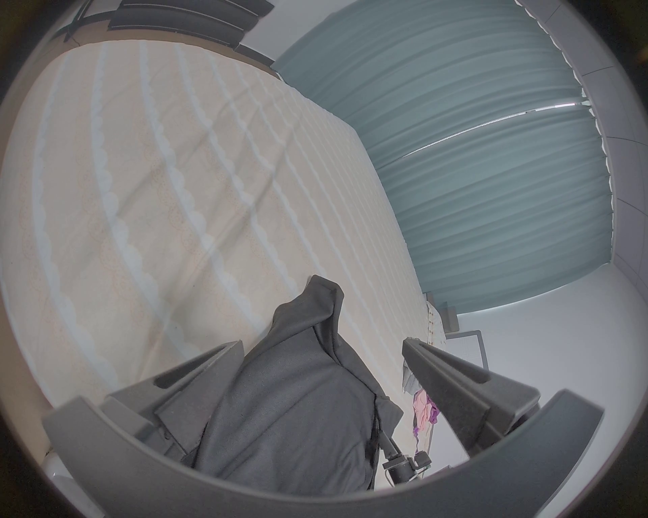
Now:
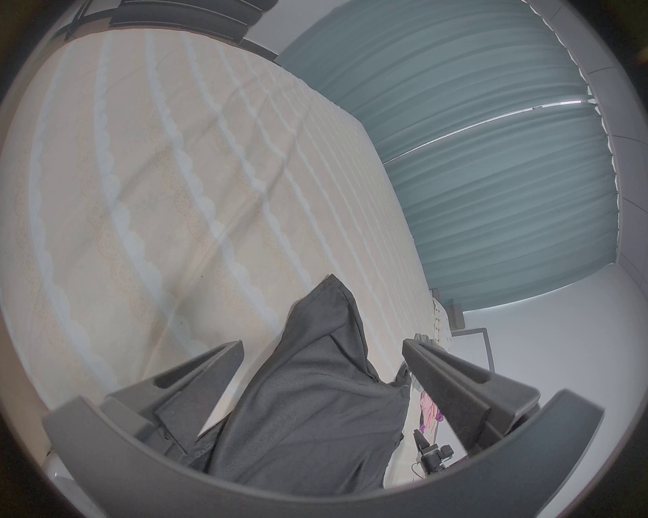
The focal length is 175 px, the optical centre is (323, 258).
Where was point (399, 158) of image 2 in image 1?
[393, 163]
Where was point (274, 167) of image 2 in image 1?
[263, 180]
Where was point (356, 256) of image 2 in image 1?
[344, 263]
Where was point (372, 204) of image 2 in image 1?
[363, 211]
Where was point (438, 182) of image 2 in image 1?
[430, 187]
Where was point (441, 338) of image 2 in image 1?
[435, 341]
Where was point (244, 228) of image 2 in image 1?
[233, 240]
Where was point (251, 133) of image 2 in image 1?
[241, 147]
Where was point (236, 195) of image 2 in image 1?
[225, 209]
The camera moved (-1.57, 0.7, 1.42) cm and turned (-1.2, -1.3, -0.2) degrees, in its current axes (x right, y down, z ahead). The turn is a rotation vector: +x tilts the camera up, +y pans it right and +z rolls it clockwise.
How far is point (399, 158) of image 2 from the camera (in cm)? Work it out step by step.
In image 1: (393, 163)
Lens distortion: too large to triangulate
Depth ≈ 123.4 cm
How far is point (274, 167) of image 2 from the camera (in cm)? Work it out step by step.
In image 1: (263, 180)
Lens distortion: too large to triangulate
Depth ≈ 23.6 cm
